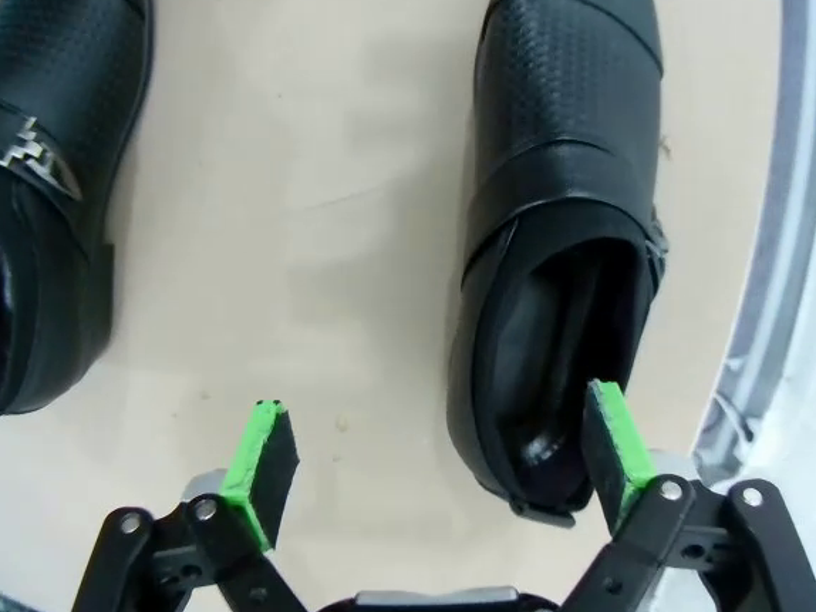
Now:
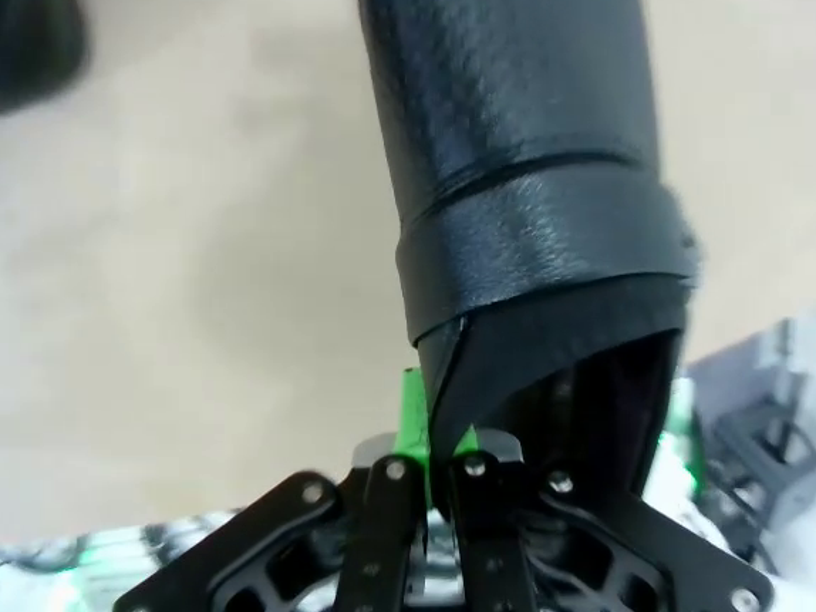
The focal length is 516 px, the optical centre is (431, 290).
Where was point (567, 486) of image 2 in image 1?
on the gripper
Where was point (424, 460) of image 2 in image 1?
on the gripper
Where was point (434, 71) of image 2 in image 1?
moved
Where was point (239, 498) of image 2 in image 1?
[14, 596]
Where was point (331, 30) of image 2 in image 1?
[75, 404]
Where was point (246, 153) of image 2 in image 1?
[24, 445]
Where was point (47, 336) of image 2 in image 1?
out of view
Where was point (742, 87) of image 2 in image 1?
[446, 551]
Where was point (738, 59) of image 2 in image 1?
[450, 531]
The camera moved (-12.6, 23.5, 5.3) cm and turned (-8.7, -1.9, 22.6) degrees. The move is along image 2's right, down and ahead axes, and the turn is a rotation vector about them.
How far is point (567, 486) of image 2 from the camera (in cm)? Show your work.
Same point in image 1: it moves with the camera, so can't triangulate
Depth by eye ≈ 9.5 cm
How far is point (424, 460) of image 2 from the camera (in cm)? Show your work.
Same point in image 1: it moves with the camera, so can't triangulate
Depth by eye ≈ 10.8 cm
